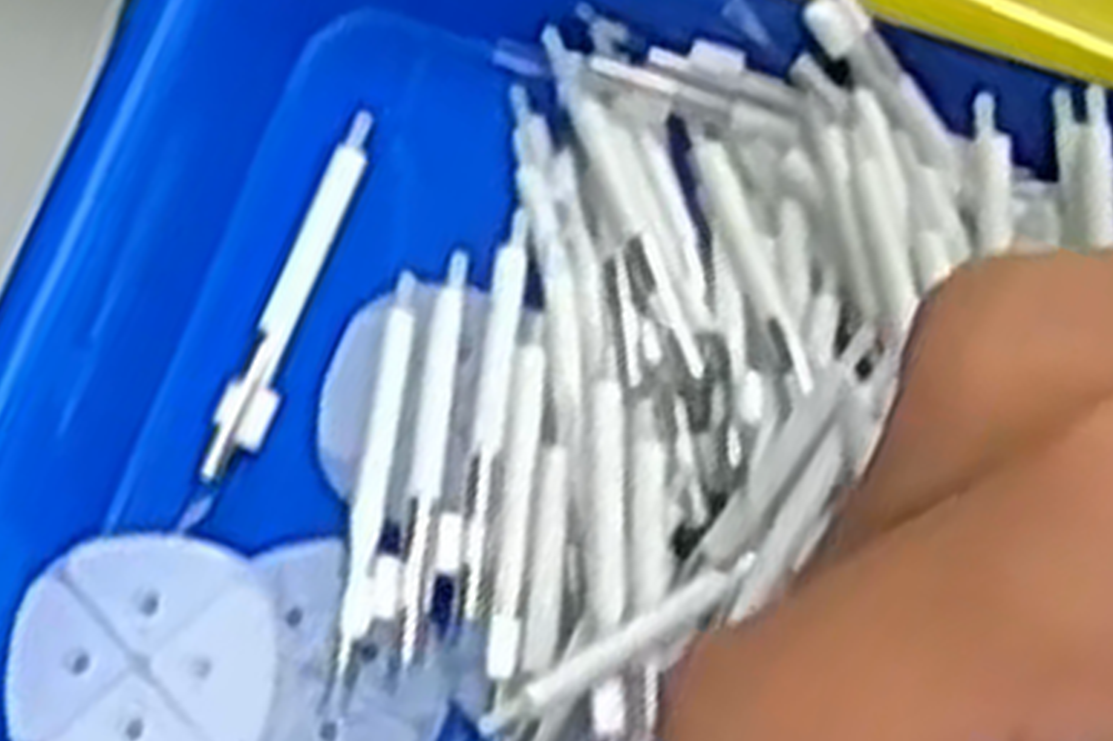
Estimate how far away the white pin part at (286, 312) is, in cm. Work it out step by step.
Endpoints: (370, 112), (217, 482)
Actual size ≈ 6.0 cm
Size in the image = √((370 − 217)² + (482 − 112)²) = 400 px
Focal length ≈ 2270 px
Distance = focal length × actual size ÷ size in the image = 2270 × 6.0 ÷ 400 = 34.0 cm
